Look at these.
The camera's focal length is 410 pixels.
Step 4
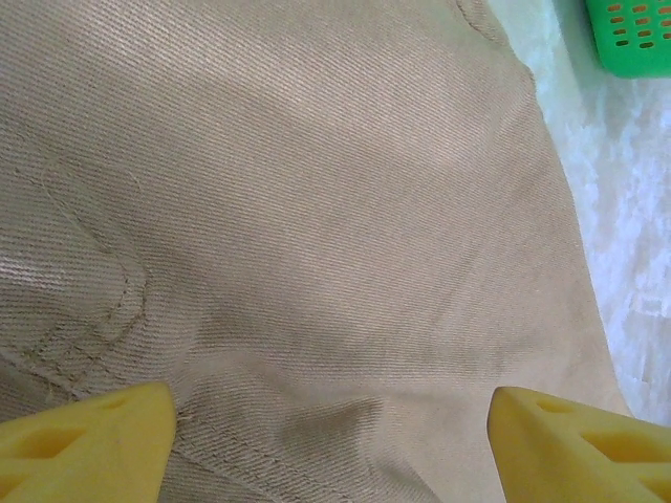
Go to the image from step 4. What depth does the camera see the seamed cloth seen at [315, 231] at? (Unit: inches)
6.0 in.
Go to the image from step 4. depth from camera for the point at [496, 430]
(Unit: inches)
3.6 in.
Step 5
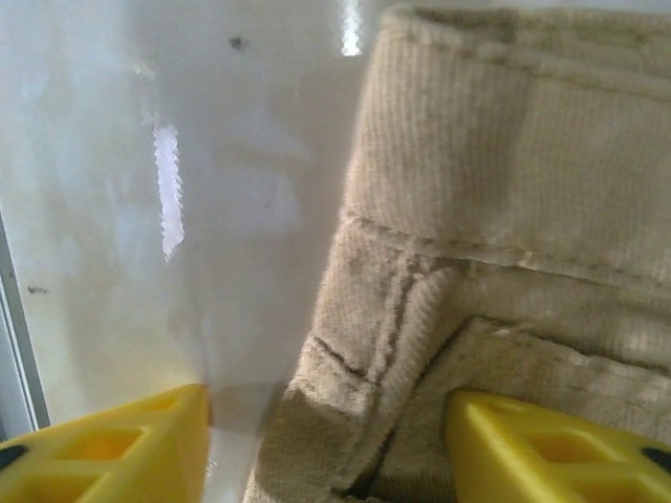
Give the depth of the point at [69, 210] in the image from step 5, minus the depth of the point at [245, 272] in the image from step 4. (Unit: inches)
-2.2 in.
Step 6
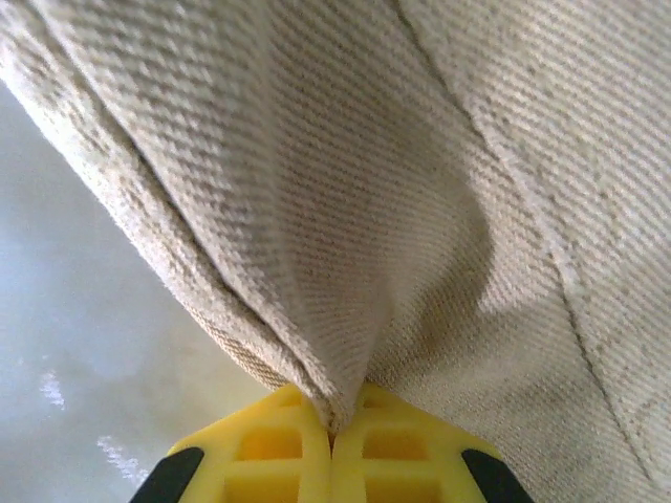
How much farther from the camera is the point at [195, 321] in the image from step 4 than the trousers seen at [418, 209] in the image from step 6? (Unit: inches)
1.9 in.
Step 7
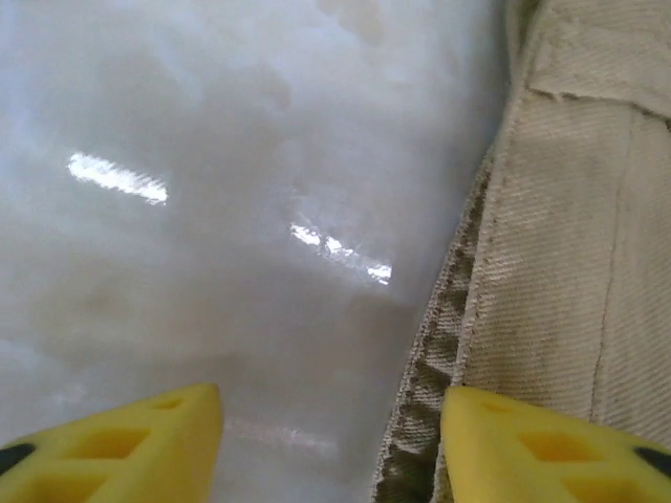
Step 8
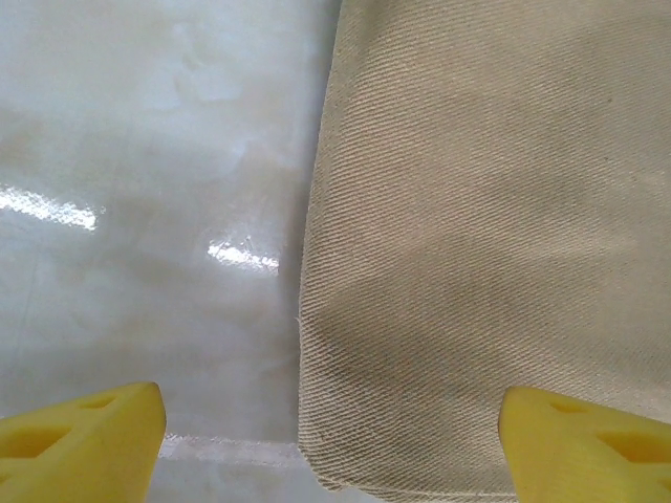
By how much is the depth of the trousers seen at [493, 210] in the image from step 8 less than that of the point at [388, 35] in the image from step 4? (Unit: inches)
0.9 in.
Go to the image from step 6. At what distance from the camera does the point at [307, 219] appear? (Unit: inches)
2.7 in.
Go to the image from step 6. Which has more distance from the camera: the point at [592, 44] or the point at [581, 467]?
The point at [581, 467].
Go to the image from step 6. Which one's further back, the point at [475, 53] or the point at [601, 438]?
The point at [601, 438].
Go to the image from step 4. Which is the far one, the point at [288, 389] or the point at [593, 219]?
The point at [593, 219].
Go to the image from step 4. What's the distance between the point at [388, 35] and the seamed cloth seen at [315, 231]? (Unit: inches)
3.3 in.
